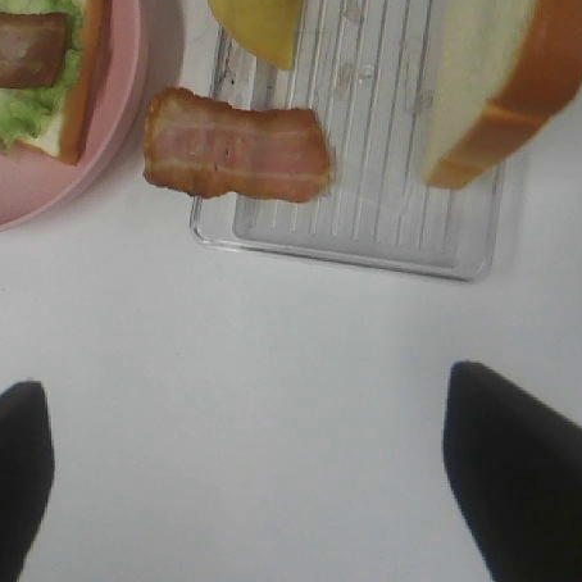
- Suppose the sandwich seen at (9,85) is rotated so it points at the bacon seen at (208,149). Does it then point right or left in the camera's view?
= right
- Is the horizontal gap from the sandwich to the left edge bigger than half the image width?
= no
